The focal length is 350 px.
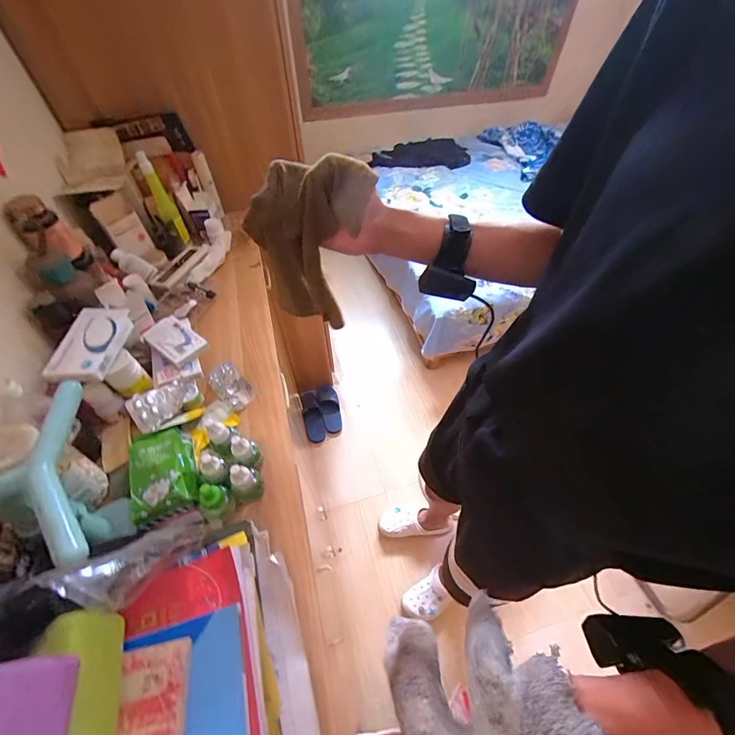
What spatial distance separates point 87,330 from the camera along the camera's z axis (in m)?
0.579

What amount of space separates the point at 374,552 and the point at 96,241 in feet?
4.362

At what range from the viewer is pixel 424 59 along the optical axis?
6.814ft

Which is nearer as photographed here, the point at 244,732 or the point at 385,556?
the point at 244,732

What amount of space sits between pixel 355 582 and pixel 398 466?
1.704ft

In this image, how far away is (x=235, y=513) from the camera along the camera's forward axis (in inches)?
19.62

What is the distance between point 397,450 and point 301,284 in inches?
50.35

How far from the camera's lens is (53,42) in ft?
2.050

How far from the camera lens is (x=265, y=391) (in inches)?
31.94

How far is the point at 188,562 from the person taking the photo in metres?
0.391

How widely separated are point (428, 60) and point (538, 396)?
250.5 centimetres

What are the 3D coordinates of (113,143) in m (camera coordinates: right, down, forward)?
(-0.575, -0.508, 0.787)

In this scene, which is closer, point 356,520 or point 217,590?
point 217,590

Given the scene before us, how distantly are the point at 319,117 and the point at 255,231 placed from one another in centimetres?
233.1

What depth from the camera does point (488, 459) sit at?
19.61 inches

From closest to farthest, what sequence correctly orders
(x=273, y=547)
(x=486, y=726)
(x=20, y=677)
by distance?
(x=486, y=726) → (x=20, y=677) → (x=273, y=547)

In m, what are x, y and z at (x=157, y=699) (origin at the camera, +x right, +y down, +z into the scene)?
(-0.197, 0.311, 0.326)

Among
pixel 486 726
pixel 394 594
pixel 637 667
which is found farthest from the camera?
pixel 394 594

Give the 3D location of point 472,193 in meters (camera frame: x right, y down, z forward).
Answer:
(0.622, -1.029, 2.049)

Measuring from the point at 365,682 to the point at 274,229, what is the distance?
136.0cm

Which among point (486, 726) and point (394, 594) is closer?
point (486, 726)

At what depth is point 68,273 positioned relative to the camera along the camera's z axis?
1.943 feet

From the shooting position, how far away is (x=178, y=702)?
0.323 metres
